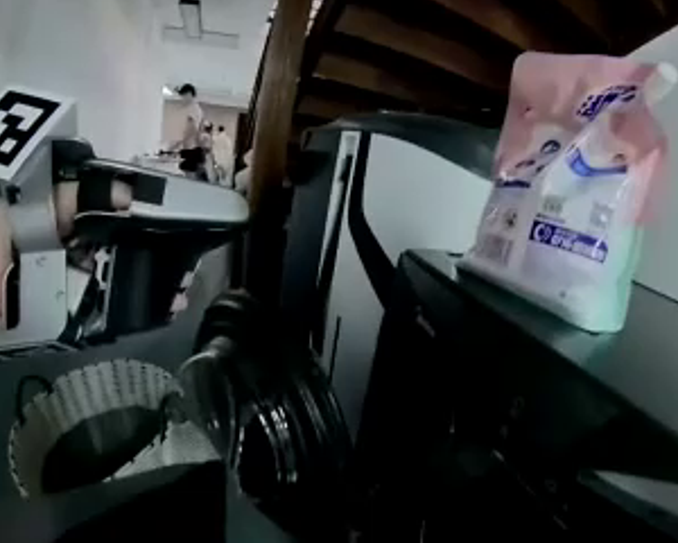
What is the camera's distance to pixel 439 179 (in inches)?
23.46

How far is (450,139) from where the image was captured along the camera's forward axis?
0.59 metres

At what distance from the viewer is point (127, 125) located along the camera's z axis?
3354 millimetres

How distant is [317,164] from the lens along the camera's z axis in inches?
34.63

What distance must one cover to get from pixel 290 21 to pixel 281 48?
0.13m

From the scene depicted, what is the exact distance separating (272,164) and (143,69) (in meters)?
3.41

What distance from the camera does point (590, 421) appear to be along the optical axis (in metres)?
0.15

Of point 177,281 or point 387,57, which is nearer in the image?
point 177,281

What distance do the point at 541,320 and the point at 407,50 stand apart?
1452mm

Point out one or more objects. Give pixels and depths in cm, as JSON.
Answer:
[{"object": "drum", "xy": [426, 535], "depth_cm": 43.8}]

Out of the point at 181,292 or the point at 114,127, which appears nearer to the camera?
the point at 181,292

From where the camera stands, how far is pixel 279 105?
1.49 m

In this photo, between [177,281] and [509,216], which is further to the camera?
[509,216]

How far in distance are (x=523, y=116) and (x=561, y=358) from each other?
10.23 inches

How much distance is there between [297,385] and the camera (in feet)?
1.58

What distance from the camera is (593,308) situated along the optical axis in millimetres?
231

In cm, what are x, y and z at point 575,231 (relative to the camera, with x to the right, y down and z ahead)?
(18.8, -3.6, 23.6)

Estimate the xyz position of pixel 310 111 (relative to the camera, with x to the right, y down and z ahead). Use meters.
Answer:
(-0.155, -0.814, 1.699)
